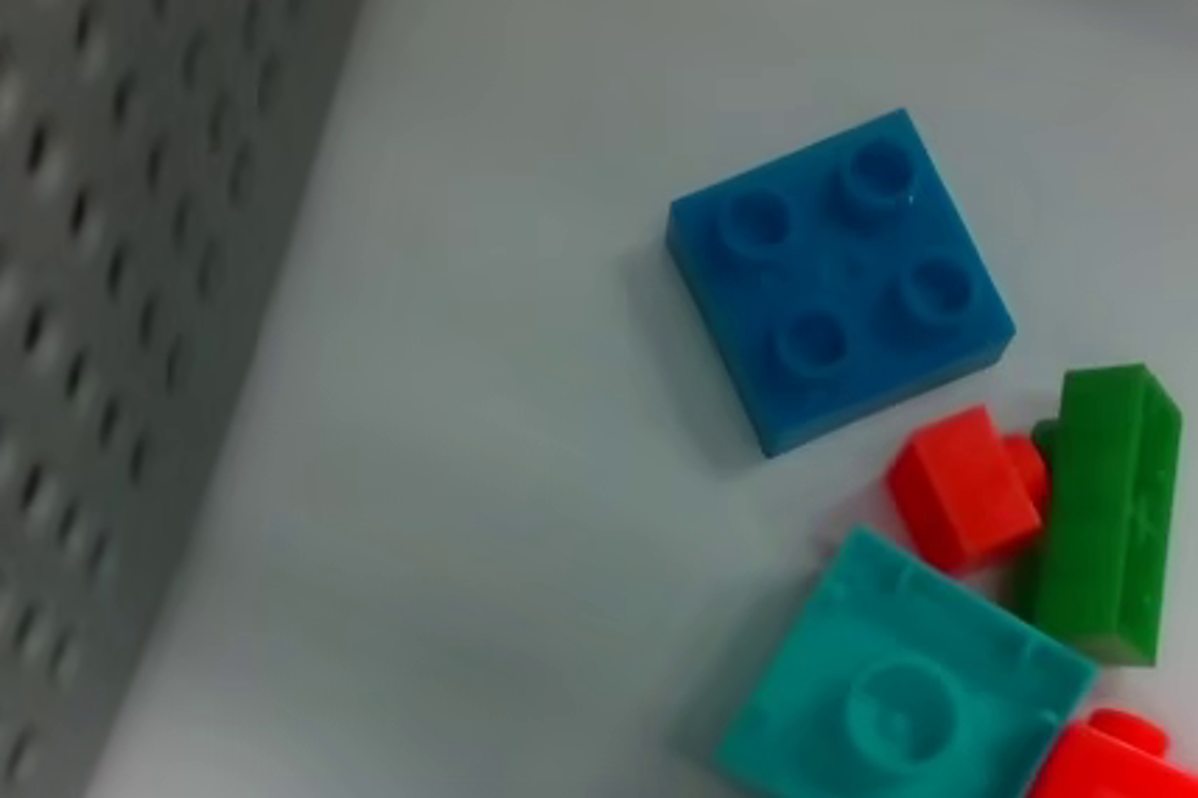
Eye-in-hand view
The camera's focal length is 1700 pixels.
Prompt: how wide the blue block @ (838, 278) is?
Response: I'd say 3 centimeters.

Prompt: How far back from the lens is the blue block @ (838, 278)?
Response: I'd say 20 centimeters.

